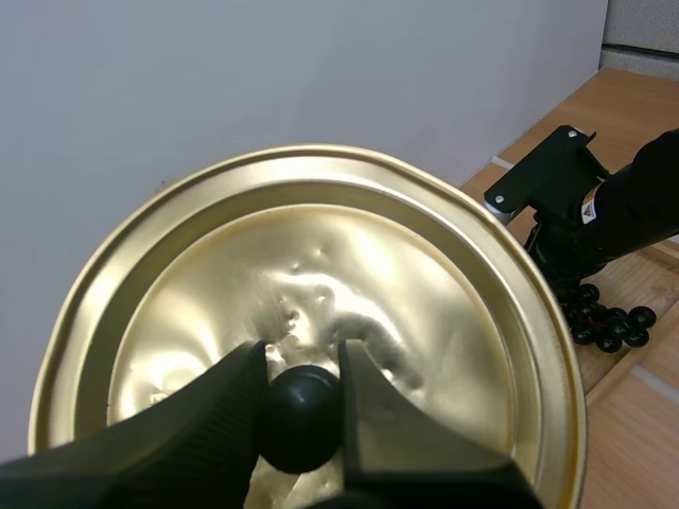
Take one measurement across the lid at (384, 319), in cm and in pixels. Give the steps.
Physical size ~ 15.8 cm
Edge pixels: (74, 286), (567, 339)
Size in the image = sqrt((567 - 74)**2 + (339 - 286)**2) = 496 px
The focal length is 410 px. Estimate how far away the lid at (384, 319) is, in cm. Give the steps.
Depth = focal length * physical size / size in the image = 410 * 15.8 / 496 = 13.1 cm
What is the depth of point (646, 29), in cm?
59.3
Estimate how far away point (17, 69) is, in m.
0.255
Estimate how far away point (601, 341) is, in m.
0.381
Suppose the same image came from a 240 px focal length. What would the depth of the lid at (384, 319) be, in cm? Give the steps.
Depth = focal length * physical size / size in the image = 240 * 15.8 / 496 = 7.6 cm
